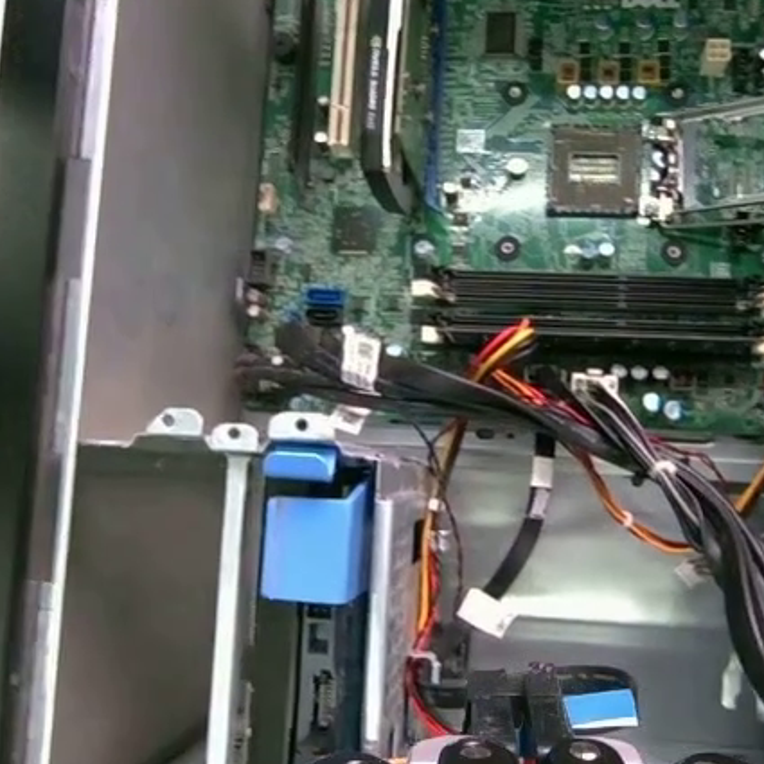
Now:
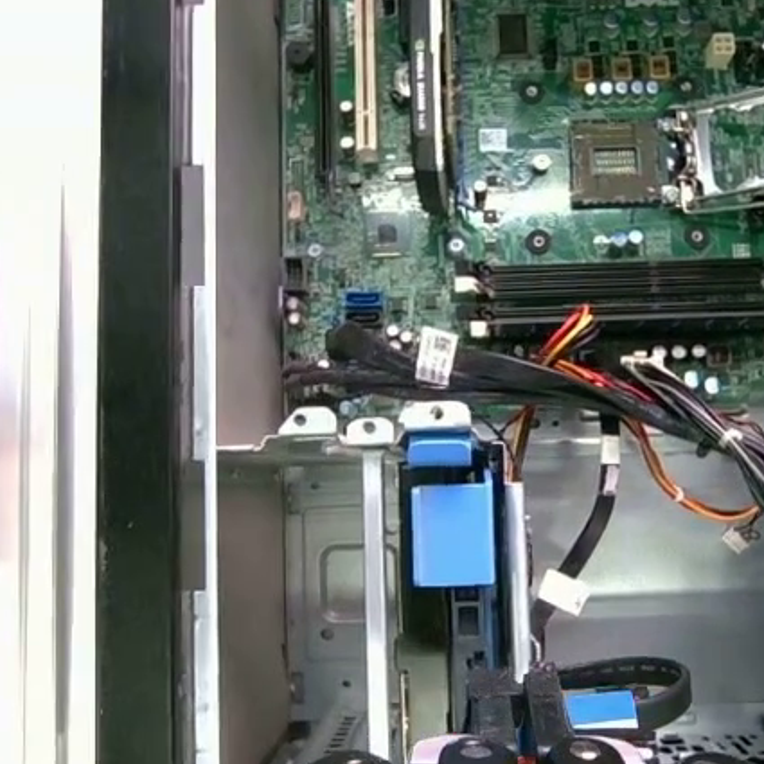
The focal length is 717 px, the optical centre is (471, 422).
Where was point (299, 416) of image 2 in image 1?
[168, 415]
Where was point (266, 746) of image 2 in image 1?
[179, 733]
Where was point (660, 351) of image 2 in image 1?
[619, 370]
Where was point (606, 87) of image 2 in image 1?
[591, 91]
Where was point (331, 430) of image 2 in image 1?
[197, 433]
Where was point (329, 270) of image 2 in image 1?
[296, 264]
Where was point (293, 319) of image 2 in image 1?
[253, 311]
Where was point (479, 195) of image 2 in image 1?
[450, 196]
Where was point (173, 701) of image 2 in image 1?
[5, 689]
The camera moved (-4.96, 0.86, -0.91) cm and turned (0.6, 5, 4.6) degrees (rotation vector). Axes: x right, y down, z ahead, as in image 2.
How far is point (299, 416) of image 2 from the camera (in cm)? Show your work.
Match in image 1: (168, 415)
Lens distortion: small
Corrected for the turn = (168, 415) rotated by (-0.6, -5, -4.6) degrees = (92, 450)
Parallax in x = 92 − 299 = -207 px
Pixels from centre = 92 − 471 = -379 px
Depth = (focal length × move right − pixels from centre × move ahead) / parallax = (717 × (-4.96) − (-379) × (-0.91)) / (-207) = (-3556.32 − 344.89) / (-207) = -3901.21 / (-207) = 18.8 cm
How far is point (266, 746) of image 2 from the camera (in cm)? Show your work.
Match in image 1: (179, 733)
Lens distortion: small
Corrected for the turn = (179, 733) rotated by (-0.6, -5, -4.6) degrees = (129, 780)
Parallax in x = 129 − 266 = -137 px
Pixels from centre = 129 − 471 = -342 px
Depth = (focal length × move right − pixels from centre × move ahead) / parallax = (717 × (-4.96) − (-342) × (-0.91)) / (-137) = (-3556.32 − 311.22) / (-137) = -3867.54 / (-137) = 28.2 cm
